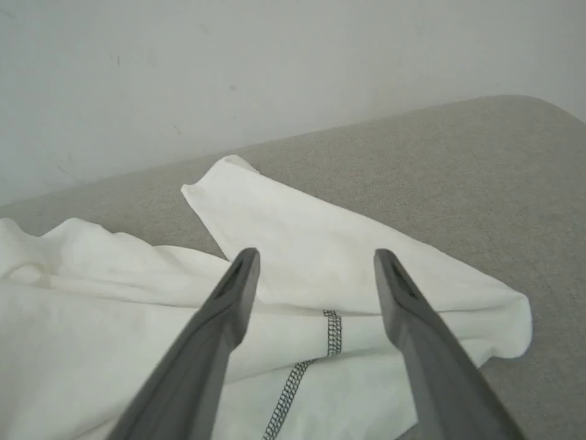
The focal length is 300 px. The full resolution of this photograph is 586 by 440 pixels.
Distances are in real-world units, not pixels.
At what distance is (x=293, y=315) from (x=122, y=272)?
0.546 ft

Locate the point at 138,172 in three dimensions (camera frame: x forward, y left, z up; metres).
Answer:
(0.455, 0.224, 0.070)

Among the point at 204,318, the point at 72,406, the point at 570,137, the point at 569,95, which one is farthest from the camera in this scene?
the point at 569,95

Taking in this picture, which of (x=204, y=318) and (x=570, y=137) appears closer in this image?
(x=204, y=318)

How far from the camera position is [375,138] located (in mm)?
368

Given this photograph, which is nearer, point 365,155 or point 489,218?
point 489,218

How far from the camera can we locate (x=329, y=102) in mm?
515

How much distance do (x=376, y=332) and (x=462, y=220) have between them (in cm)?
13.2

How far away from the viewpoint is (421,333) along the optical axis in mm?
77

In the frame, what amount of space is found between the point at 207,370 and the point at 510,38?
607 mm

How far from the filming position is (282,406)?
0.181 meters

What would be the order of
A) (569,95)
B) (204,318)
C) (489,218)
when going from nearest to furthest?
(204,318)
(489,218)
(569,95)

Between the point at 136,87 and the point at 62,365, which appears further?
the point at 136,87

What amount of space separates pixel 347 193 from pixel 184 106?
0.370 meters

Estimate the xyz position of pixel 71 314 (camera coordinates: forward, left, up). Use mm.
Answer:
(245, 173, -74)

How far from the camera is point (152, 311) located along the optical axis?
230mm

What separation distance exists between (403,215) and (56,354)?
287mm

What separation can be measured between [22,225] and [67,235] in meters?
0.178

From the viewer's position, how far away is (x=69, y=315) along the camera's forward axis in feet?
0.803

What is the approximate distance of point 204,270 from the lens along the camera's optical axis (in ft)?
0.840

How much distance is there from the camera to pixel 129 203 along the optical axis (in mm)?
384

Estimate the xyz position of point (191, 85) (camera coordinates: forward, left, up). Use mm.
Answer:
(497, 163, 218)

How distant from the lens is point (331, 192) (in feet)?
0.994
